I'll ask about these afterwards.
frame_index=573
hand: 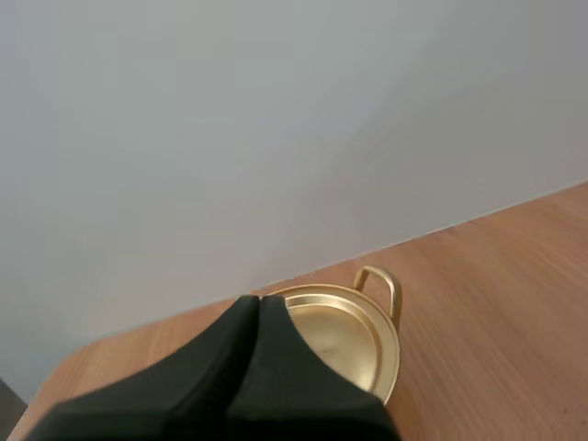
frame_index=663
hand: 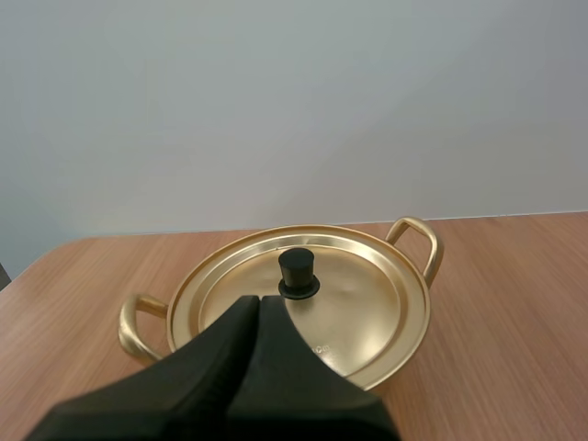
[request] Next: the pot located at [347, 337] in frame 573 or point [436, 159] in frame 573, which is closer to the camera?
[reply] the pot located at [347, 337] in frame 573
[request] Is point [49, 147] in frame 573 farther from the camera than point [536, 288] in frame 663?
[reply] yes
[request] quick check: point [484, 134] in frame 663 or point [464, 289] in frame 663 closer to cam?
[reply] point [464, 289] in frame 663
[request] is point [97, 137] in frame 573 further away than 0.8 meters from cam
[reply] no
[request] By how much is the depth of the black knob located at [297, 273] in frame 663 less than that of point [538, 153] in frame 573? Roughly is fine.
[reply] 0.24 meters
